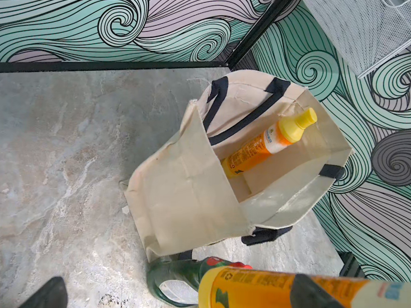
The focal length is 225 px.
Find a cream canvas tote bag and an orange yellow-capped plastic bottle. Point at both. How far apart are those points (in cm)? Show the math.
Cream canvas tote bag: pixel (184, 193), depth ≈ 28.3 cm
Orange yellow-capped plastic bottle: pixel (265, 144), depth ≈ 48.4 cm
Difference across the image ≈ 19.0 cm
Depth difference = 48.4 - 28.3 = 20.1 cm
Distance = sqrt(difference across the image^2 + depth difference^2) = sqrt(19.0^2 + 20.1^2) = 27.7 cm
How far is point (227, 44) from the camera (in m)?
0.79
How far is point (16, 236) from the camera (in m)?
0.33
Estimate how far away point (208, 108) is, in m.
0.33
